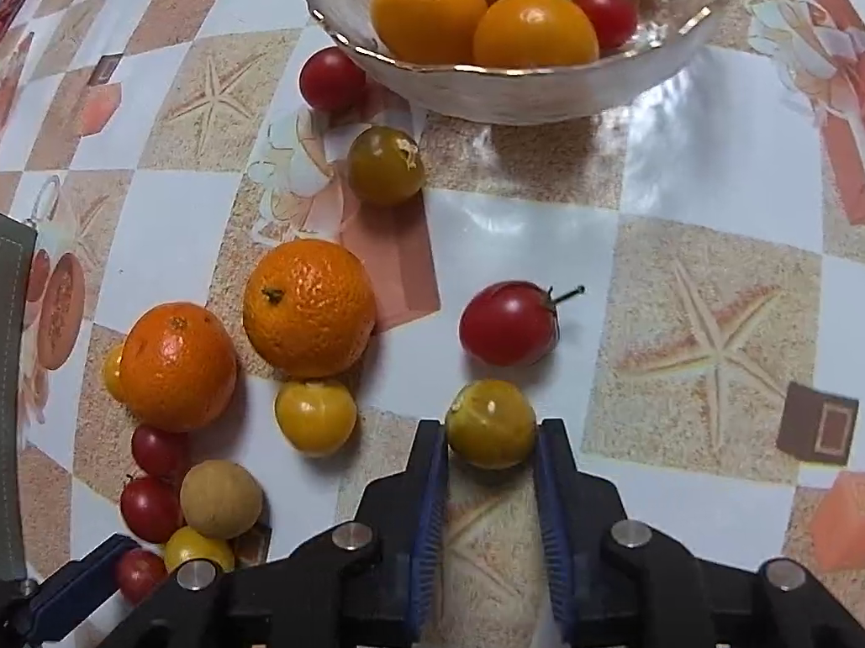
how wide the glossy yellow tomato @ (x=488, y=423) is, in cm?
2.1 centimeters
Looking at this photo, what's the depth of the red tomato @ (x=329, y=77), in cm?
14.5 centimeters
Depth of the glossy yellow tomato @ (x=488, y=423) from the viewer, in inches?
4.5 inches
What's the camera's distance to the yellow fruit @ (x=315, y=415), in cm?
12.3 centimeters
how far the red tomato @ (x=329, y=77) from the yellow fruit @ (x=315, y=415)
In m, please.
0.102 meters
